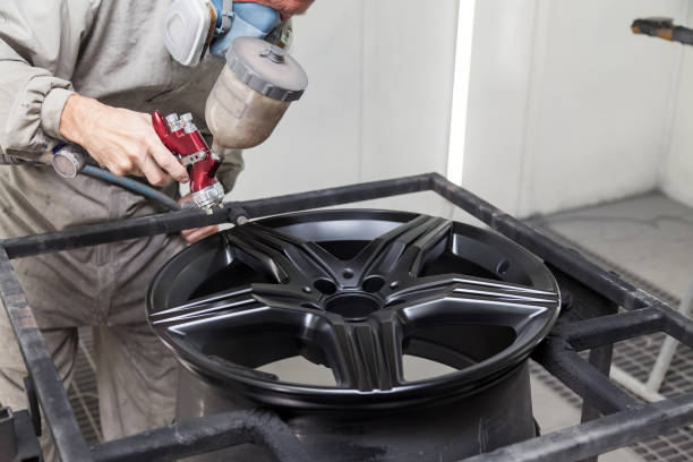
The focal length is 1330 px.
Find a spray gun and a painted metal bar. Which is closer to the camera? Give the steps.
Spray gun: at (224, 117), depth ≈ 152.9 cm
Painted metal bar: at (545, 246), depth ≈ 168.5 cm
Compare the depths: 152.9 < 168.5
Answer: spray gun
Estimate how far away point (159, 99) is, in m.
1.867
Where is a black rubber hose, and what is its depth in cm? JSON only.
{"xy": [130, 186], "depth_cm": 185.4}
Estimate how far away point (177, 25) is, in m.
1.623
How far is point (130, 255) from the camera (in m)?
1.949
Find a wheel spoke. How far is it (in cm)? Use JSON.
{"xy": [230, 306], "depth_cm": 152.1}
